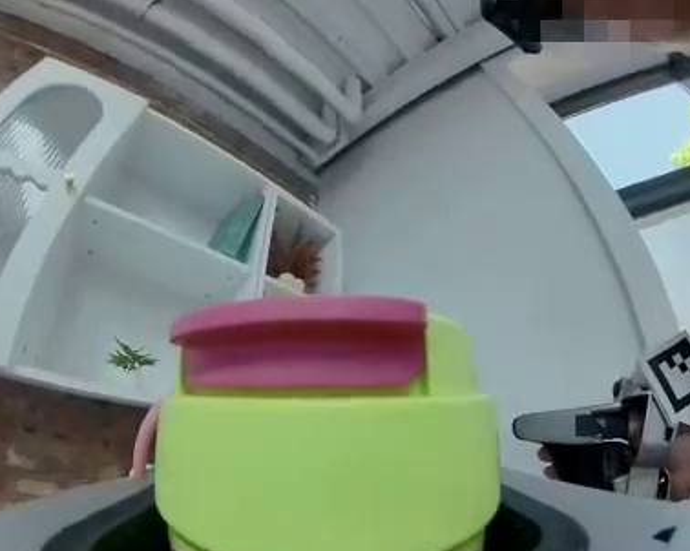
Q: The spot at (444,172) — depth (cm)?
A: In this image, the depth of the spot at (444,172) is roughly 111.8 cm.
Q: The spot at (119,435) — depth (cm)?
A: In this image, the depth of the spot at (119,435) is roughly 48.3 cm.
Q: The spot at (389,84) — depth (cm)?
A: In this image, the depth of the spot at (389,84) is roughly 141.9 cm.
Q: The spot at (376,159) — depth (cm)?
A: In this image, the depth of the spot at (376,159) is roughly 145.0 cm.
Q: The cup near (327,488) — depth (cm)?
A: In this image, the depth of the cup near (327,488) is roughly 4.0 cm.
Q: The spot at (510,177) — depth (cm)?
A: In this image, the depth of the spot at (510,177) is roughly 90.5 cm.
